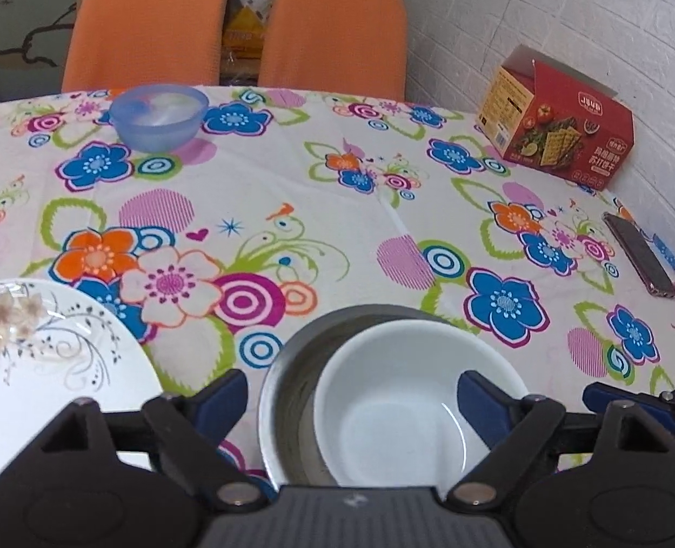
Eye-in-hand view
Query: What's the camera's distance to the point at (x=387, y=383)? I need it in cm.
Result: About 19.9 centimetres from the camera.
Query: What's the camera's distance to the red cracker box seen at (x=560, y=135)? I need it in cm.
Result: About 49.7 centimetres from the camera.
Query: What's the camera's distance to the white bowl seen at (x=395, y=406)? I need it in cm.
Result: About 20.0 centimetres from the camera.
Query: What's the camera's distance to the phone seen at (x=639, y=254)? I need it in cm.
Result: About 44.6 centimetres from the camera.
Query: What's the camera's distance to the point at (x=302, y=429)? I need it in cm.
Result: About 16.8 centimetres from the camera.
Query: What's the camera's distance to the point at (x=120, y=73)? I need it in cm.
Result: About 71.2 centimetres from the camera.
